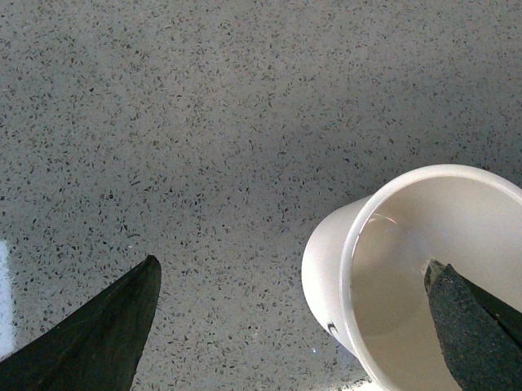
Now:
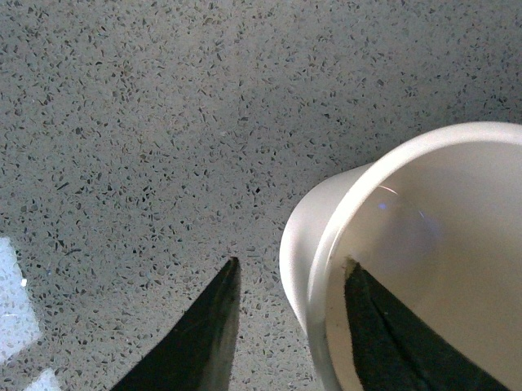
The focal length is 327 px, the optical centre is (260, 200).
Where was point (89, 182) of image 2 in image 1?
[156, 183]
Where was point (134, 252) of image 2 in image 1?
[182, 243]
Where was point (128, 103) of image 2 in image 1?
[196, 128]
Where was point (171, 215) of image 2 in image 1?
[215, 219]
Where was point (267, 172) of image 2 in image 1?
[296, 196]
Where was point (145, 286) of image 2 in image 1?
[185, 272]
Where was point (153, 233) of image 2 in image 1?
[199, 231]
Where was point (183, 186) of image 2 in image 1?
[228, 198]
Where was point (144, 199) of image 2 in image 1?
[196, 203]
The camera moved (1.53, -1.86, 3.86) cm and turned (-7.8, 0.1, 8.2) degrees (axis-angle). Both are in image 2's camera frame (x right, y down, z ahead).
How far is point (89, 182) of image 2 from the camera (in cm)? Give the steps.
Match in image 1: (156, 183)
Lens distortion: small
Corrected for the turn = (156, 183) rotated by (7.8, -0.1, -8.2) degrees = (149, 153)
Parallax in x = 149 - 89 = 60 px
Pixels from centre = 149 - 260 = -111 px
Depth = (focal length × move right - pixels from centre × move ahead) / parallax = (327 × 1.53 - (-111) × 3.86) / 60 = (500.31 - (-428.46)) / 60 = 928.77 / 60 = 15.5 cm
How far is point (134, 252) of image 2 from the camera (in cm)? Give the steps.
Match in image 1: (182, 243)
Lens distortion: small
Corrected for the turn = (182, 243) rotated by (7.8, -0.1, -8.2) degrees = (186, 209)
Parallax in x = 186 - 134 = 52 px
Pixels from centre = 186 - 260 = -74 px
Depth = (focal length × move right - pixels from centre × move ahead) / parallax = (327 × 1.53 - (-74) × 3.86) / 52 = (500.31 - (-285.64)) / 52 = 785.95 / 52 = 15.1 cm
